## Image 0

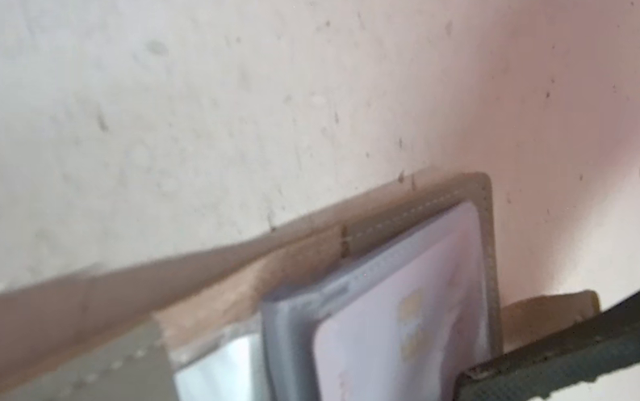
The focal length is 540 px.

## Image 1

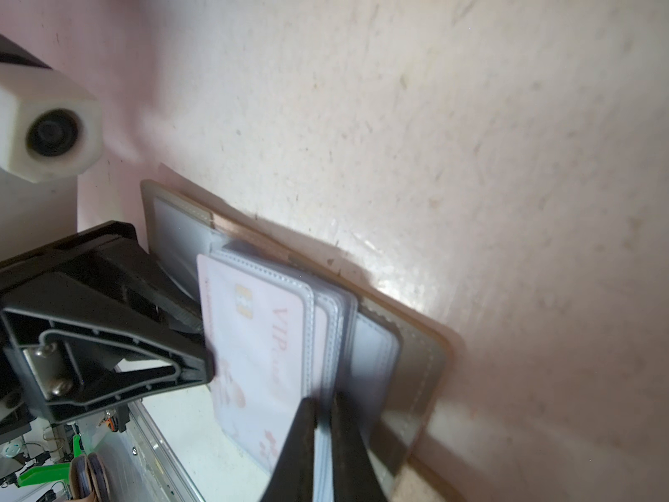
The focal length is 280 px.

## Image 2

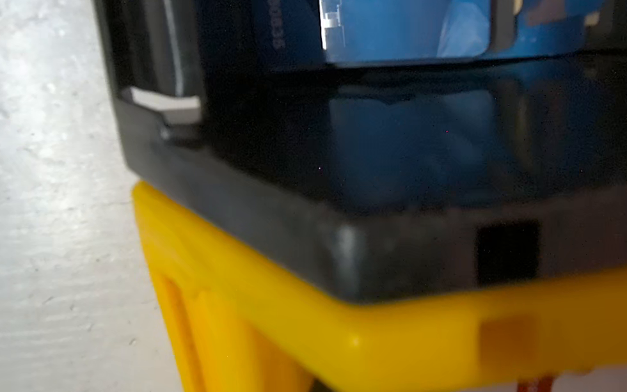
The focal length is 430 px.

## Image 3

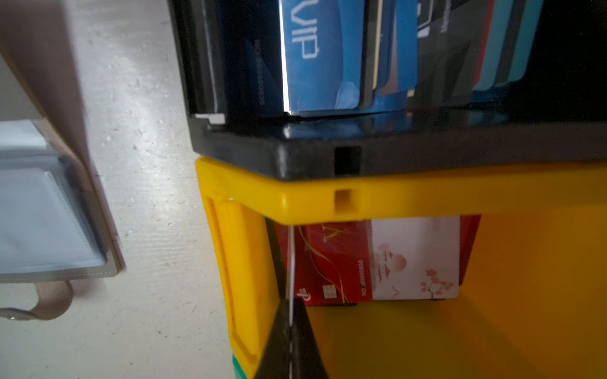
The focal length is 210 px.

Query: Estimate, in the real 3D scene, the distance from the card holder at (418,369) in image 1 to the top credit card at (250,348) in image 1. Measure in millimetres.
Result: 61
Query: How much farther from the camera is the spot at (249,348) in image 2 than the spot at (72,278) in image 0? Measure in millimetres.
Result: 25
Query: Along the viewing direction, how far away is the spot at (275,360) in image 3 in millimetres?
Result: 61
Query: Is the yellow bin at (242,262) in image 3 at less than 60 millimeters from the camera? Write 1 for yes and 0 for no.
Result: 0
